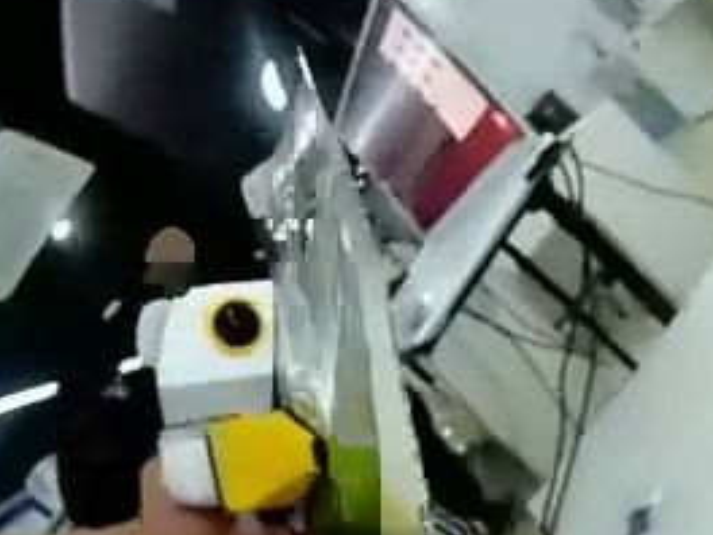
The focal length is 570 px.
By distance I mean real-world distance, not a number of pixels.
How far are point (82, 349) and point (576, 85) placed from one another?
4.673 metres

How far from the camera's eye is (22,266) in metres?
2.728

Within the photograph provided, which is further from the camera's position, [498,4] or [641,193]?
[498,4]

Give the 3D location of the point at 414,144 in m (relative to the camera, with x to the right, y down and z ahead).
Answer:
(0.073, -0.158, 0.719)

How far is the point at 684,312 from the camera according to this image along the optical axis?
44.2 centimetres

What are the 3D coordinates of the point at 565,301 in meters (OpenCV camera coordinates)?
(0.602, 0.089, 1.573)

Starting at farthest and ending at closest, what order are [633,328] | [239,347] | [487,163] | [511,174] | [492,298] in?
1. [633,328]
2. [492,298]
3. [487,163]
4. [511,174]
5. [239,347]

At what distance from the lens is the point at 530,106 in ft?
14.578

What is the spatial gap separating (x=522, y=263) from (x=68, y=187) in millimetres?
2290

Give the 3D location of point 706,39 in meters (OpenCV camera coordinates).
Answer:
(2.170, -1.533, 2.945)

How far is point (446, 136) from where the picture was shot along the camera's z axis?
2.133 ft

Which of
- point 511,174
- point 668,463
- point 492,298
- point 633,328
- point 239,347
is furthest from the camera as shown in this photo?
point 633,328

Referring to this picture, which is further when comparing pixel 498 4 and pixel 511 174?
pixel 498 4

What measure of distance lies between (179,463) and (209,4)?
61.0 cm

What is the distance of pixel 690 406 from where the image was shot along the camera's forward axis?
1.125 ft

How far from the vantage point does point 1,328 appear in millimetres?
3391

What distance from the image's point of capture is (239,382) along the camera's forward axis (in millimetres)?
238

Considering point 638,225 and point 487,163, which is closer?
point 487,163

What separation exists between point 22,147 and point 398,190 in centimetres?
204.4

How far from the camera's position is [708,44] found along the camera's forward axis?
2.949 metres

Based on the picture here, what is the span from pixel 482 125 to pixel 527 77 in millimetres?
4252

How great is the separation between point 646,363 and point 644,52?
341.5cm

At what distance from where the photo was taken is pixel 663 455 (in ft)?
1.081
